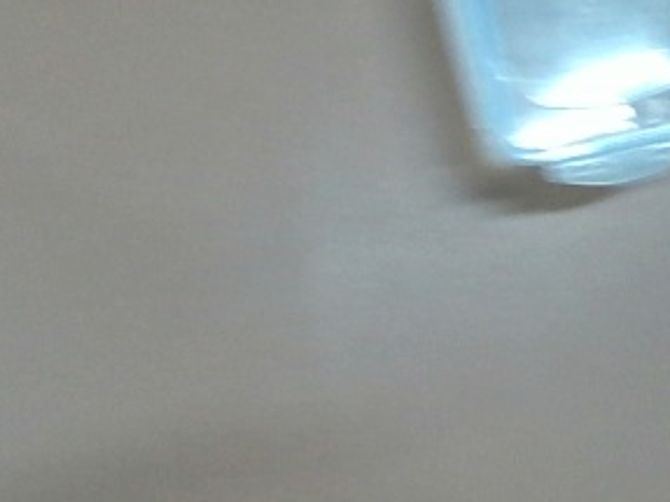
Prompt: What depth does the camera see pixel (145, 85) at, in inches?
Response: 20.5 in

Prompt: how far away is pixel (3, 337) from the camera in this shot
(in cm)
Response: 51.2 cm

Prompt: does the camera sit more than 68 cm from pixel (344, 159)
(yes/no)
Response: no

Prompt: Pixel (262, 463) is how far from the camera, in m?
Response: 0.506 m

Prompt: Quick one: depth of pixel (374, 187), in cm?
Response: 51.7 cm

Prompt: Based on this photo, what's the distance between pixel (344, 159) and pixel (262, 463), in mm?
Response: 178 mm

